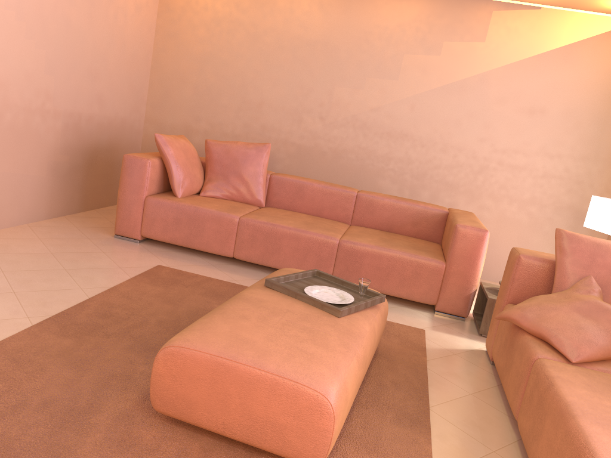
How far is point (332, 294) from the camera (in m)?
2.494
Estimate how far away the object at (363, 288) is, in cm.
259.8
